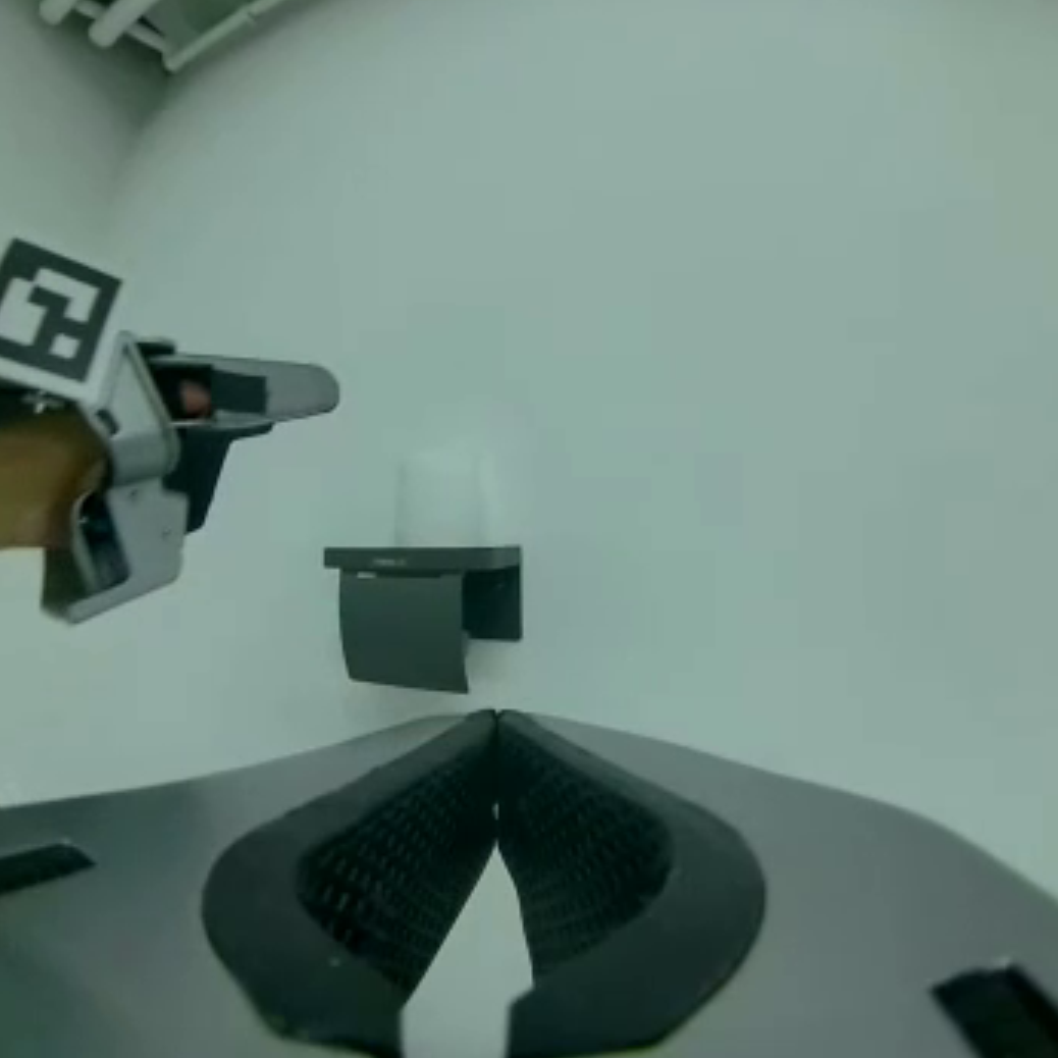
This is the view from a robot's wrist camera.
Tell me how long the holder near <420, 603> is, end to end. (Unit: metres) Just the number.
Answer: 0.174
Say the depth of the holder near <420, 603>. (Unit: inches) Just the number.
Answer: 15.2
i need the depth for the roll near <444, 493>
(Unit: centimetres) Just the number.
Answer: 45.0
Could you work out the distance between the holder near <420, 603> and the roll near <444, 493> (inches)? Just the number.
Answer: 4.5
